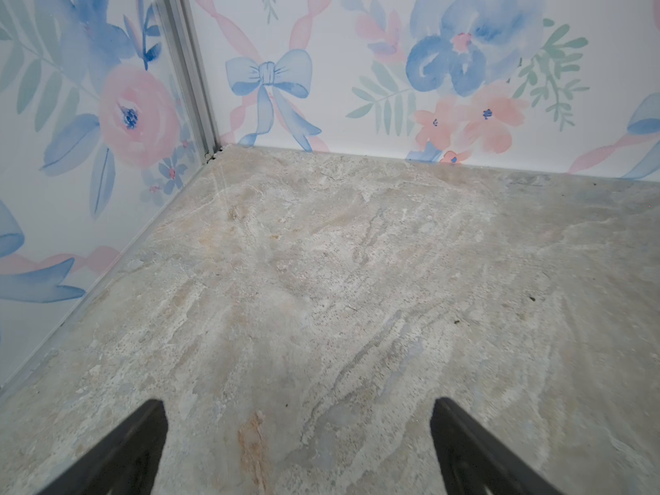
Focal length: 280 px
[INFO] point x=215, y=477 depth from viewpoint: 17 cm
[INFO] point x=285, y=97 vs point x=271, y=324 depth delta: 20 cm
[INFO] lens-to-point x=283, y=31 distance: 39 cm
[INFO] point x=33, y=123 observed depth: 23 cm
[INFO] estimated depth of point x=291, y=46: 40 cm
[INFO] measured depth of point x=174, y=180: 43 cm
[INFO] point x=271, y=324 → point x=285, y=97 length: 35 cm
